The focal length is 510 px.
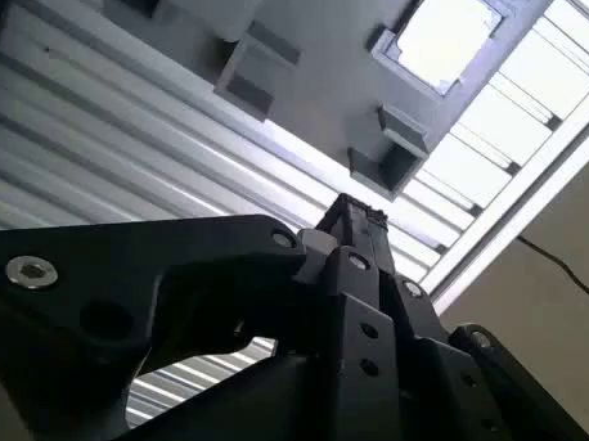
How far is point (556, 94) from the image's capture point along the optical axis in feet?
1.054

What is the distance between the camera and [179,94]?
33.7 centimetres

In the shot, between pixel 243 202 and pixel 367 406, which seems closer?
pixel 367 406

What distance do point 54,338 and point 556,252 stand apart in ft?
4.686

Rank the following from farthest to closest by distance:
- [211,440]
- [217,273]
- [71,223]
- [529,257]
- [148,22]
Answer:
[529,257] > [71,223] > [148,22] > [217,273] > [211,440]

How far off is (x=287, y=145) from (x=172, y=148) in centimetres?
7.8

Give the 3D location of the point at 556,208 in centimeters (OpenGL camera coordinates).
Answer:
(66.0, 3.0, -123.3)

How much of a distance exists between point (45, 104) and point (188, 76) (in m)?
0.097

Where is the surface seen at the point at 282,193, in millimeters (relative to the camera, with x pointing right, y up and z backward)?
(-8, 19, -368)

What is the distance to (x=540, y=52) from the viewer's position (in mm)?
309

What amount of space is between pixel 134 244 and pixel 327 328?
0.037m

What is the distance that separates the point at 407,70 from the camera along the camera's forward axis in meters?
0.303

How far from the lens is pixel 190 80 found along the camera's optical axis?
13.09 inches

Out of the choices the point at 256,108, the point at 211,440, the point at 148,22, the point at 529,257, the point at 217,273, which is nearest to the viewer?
the point at 211,440

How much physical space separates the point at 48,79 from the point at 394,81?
0.717 ft

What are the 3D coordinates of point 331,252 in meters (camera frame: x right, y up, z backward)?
(0.009, -0.008, -0.125)

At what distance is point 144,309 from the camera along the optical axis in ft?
0.249

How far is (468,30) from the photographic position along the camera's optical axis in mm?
286

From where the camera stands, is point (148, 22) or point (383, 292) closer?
point (383, 292)

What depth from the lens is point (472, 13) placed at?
28.3cm

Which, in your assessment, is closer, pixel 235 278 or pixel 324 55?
pixel 235 278

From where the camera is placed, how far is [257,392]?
76 millimetres

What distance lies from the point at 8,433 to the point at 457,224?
0.343 metres
